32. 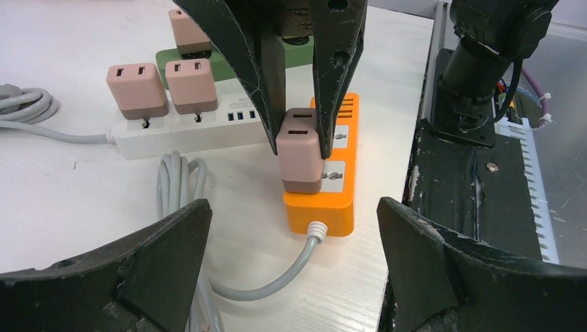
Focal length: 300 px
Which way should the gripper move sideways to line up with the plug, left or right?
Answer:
left
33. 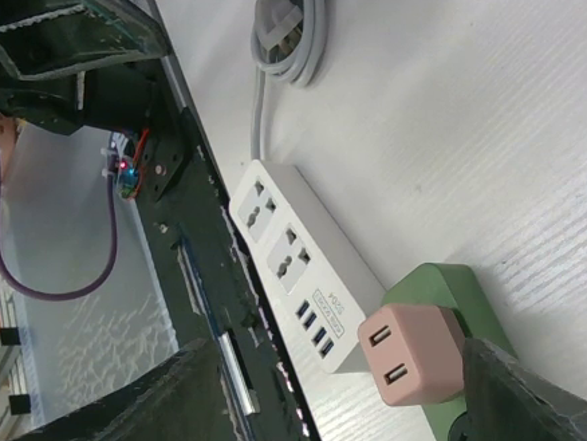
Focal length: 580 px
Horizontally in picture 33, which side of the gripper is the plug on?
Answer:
right
